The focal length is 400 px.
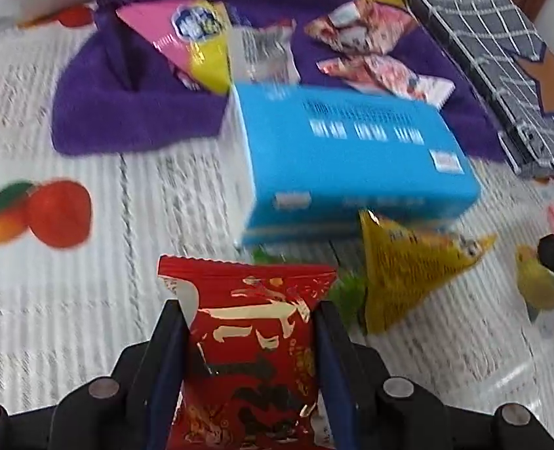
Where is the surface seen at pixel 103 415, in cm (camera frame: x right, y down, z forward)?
(-3.4, 3.8, 6.8)

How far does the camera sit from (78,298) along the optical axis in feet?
0.644

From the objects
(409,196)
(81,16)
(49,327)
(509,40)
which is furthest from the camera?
(509,40)

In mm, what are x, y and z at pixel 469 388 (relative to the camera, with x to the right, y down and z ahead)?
(123, 104, 219)

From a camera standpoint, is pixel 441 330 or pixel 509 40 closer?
pixel 441 330

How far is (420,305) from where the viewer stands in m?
0.249

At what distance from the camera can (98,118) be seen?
0.233m

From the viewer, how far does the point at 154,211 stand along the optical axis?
9.36 inches

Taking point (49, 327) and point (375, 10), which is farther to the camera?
point (375, 10)

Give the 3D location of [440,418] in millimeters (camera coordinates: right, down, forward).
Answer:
(33, 39, 69)

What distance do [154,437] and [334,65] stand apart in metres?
0.349

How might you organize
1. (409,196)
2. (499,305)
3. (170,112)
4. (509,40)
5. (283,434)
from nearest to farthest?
1. (283,434)
2. (409,196)
3. (170,112)
4. (499,305)
5. (509,40)

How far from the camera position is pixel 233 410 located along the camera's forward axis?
4.12 inches

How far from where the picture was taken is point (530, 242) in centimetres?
31.1

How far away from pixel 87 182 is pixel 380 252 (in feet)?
0.600

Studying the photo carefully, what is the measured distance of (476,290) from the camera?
26.8 centimetres

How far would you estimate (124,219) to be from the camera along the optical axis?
229 millimetres

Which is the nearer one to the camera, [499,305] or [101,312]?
[101,312]

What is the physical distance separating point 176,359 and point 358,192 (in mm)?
144

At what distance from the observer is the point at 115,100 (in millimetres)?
230

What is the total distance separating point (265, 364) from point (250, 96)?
0.165 meters

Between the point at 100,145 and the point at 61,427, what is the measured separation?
0.709ft

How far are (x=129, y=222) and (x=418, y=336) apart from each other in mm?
190
